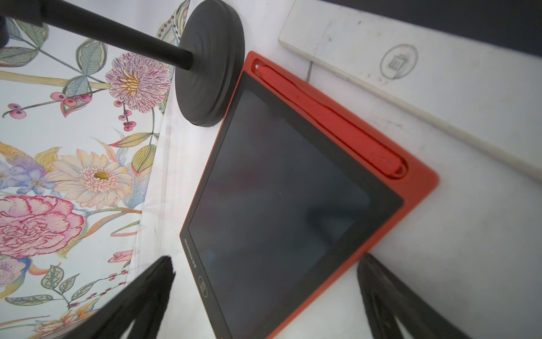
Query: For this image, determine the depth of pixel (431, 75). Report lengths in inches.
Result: It's roughly 3.0 in from the lens.
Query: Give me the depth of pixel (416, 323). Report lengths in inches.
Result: That's 2.5 in.
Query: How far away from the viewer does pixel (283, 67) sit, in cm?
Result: I'd estimate 12.6 cm.
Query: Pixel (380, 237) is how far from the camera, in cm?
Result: Roughly 8.6 cm from the viewpoint.
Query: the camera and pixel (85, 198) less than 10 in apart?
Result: no
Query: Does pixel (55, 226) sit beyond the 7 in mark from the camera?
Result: yes
